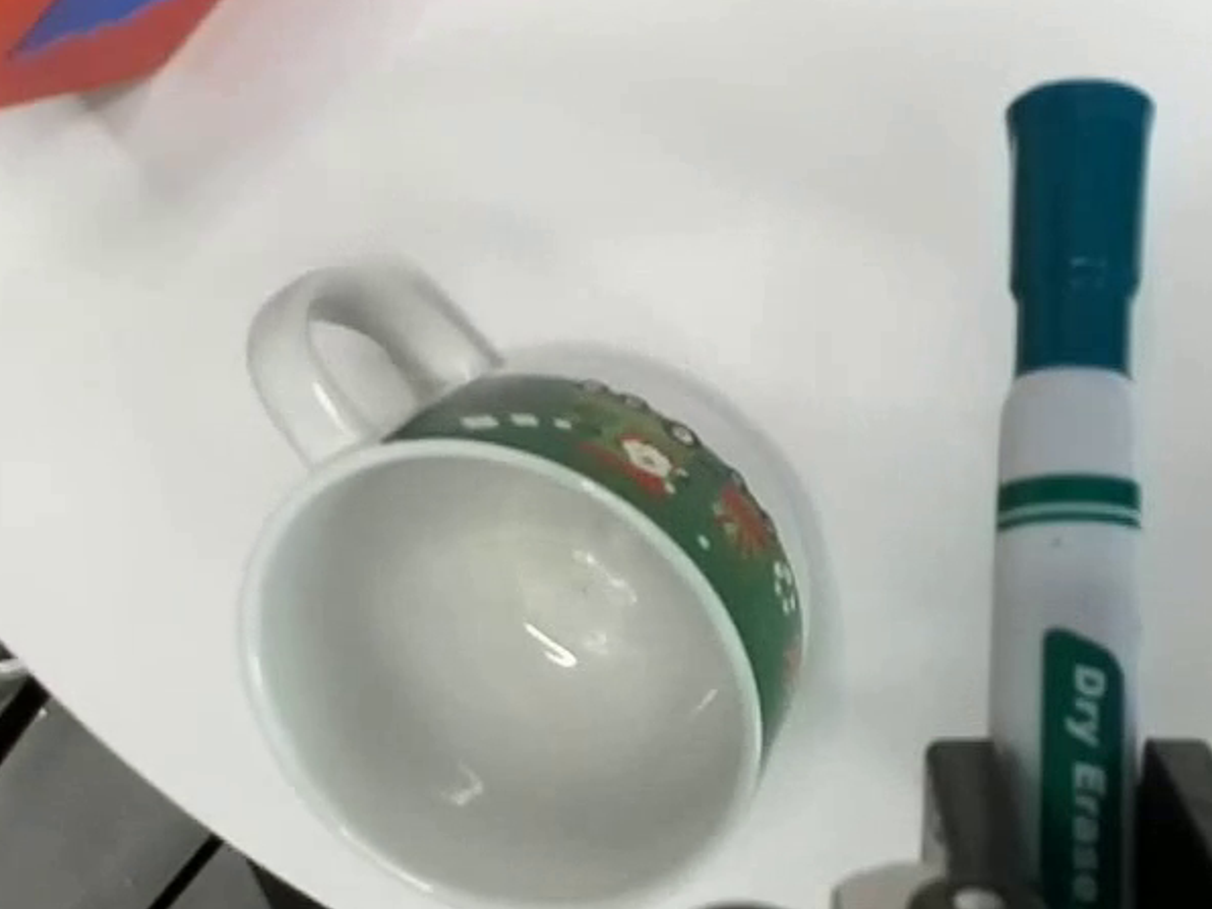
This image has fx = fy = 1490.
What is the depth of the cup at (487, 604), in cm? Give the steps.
Real span ≈ 13.9 cm
Edge pixels: (387, 865), (585, 349)
Span in pixels = √((585 - 387)² + (865 - 349)²) = 553 px
Depth = focal length · real span / span in pixels = 1490 · 13.9 / 553 = 37.5 cm
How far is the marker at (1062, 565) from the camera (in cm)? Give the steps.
Real span ≈ 1.6 cm
Edge pixels: (995, 565), (1135, 567)
Span in pixels = √((1135 - 995)² + (567 - 565)²) = 140 px
Depth = focal length · real span / span in pixels = 1490 · 1.6 / 140 = 17.0 cm
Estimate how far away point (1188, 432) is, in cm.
35.9
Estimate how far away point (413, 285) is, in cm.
37.8
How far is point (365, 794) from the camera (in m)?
0.358
